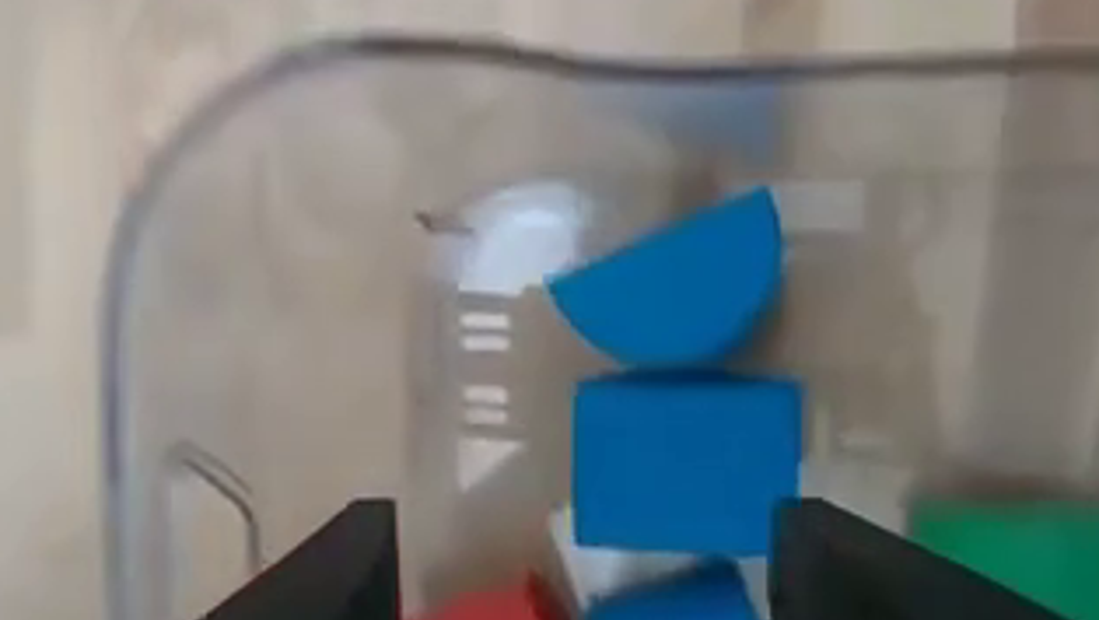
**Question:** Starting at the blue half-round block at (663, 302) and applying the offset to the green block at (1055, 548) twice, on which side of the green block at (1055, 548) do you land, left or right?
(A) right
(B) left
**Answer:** (A)

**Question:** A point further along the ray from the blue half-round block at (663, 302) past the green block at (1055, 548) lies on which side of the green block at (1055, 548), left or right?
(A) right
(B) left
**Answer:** (A)

